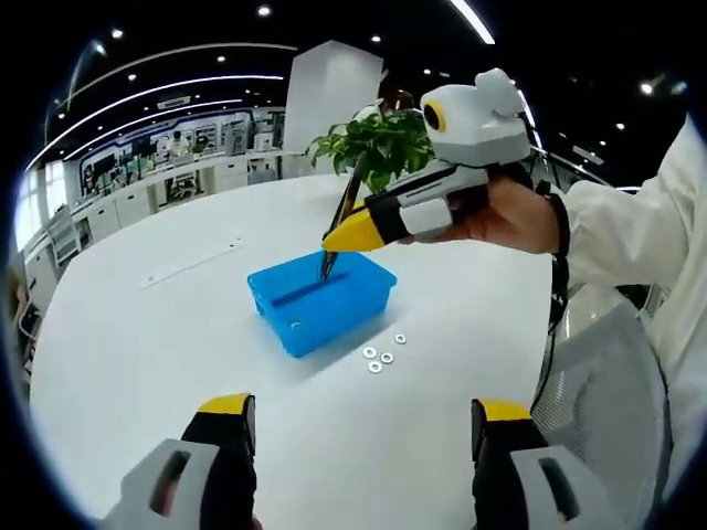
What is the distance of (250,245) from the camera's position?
44.8cm

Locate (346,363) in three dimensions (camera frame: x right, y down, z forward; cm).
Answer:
(-2.3, 9.1, 25.6)

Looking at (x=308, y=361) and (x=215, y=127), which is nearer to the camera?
(x=308, y=361)

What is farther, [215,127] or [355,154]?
[215,127]

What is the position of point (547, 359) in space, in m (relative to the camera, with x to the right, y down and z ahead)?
(0.304, 0.126, 0.290)

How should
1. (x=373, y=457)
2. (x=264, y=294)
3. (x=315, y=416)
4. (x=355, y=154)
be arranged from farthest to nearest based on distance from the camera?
(x=355, y=154) > (x=264, y=294) > (x=315, y=416) > (x=373, y=457)

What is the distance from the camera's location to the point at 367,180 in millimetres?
609

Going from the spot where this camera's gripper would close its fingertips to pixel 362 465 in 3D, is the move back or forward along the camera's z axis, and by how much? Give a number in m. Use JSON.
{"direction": "forward", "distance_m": 0.048}

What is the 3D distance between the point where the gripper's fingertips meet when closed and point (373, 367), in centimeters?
14.6

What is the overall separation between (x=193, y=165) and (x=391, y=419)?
104.90 inches

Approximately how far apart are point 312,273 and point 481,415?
0.305 m

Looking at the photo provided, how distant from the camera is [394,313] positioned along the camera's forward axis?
1.101ft

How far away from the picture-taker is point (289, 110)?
92.01 inches

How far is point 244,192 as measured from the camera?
0.783 meters

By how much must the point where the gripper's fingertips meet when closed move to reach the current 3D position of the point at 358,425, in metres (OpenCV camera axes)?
(-0.011, 0.079, 0.081)

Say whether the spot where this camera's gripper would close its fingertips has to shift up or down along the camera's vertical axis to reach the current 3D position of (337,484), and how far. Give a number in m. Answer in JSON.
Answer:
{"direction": "down", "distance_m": 0.114}

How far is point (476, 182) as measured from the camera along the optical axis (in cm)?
13.3

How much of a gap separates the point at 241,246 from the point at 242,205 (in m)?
0.301

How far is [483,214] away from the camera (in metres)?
0.179

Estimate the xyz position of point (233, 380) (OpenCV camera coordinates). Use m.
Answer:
(-0.147, 0.106, 0.212)

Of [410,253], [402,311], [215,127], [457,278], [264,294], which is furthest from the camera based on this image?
[215,127]

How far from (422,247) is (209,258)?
1.531 ft

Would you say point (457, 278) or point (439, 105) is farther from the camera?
point (457, 278)

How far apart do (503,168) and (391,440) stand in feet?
0.842

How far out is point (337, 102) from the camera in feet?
6.901

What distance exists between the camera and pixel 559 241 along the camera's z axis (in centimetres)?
14.8

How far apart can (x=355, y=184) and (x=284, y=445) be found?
0.234 metres
